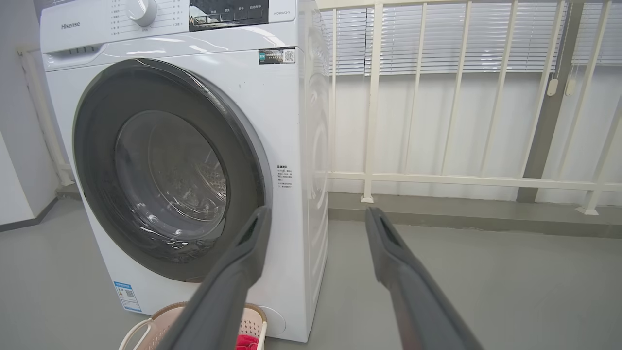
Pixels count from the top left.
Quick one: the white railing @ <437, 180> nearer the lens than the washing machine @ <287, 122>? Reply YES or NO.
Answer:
NO
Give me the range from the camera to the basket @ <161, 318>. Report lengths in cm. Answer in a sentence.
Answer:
The basket @ <161, 318> has a depth from the camera of 55.3 centimetres.
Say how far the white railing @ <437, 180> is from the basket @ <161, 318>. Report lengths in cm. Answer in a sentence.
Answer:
The 3D distance between the white railing @ <437, 180> and the basket @ <161, 318> comes to 125.2 centimetres.
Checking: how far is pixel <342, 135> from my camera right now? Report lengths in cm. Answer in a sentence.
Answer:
Measured from the camera, pixel <342, 135> is 128.5 centimetres away.
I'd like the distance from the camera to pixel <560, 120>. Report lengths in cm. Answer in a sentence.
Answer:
The distance from the camera to pixel <560, 120> is 112.3 centimetres.
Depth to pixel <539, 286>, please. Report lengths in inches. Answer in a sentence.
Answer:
Looking through the camera, pixel <539, 286> is about 29.8 inches away.
